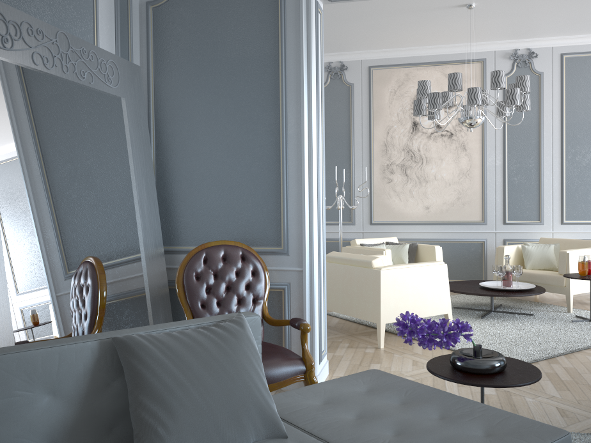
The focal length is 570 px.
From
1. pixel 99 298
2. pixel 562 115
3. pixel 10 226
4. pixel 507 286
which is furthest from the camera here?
pixel 562 115

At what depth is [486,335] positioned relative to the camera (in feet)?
14.0

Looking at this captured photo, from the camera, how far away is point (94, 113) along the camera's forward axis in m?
2.66

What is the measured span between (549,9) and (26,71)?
15.3 ft

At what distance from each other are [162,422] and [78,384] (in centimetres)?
25

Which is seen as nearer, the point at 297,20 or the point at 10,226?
the point at 10,226

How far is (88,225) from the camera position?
2512mm

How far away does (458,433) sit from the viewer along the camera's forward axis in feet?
5.34

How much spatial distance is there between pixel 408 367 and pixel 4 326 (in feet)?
7.73

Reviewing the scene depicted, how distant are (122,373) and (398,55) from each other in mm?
5668

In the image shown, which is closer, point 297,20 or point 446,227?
point 297,20

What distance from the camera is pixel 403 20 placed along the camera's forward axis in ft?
17.7

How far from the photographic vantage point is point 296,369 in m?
2.60

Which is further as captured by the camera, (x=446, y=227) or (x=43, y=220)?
(x=446, y=227)

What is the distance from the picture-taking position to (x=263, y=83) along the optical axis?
10.1ft

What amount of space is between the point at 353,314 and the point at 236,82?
78.0 inches

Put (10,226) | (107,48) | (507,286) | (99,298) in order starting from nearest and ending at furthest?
(10,226), (99,298), (107,48), (507,286)

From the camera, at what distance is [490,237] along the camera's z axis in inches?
249

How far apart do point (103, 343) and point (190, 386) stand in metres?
0.26

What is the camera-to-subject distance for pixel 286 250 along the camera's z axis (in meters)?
3.08

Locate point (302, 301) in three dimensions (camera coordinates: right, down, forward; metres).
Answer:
(0.04, 0.43, 3.08)

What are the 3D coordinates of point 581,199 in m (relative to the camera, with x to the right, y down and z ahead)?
(3.07, -0.24, 6.09)

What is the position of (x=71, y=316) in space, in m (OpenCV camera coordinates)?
(-0.91, 0.39, 2.32)
